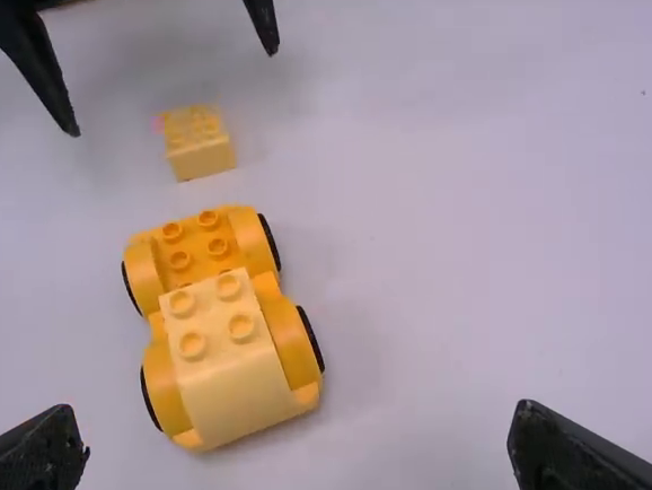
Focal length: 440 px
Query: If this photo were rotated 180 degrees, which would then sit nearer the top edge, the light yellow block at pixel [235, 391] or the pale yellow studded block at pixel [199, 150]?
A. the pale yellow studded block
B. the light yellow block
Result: B
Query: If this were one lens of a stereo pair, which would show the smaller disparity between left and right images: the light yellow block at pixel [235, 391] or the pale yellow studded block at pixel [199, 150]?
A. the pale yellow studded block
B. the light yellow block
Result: A
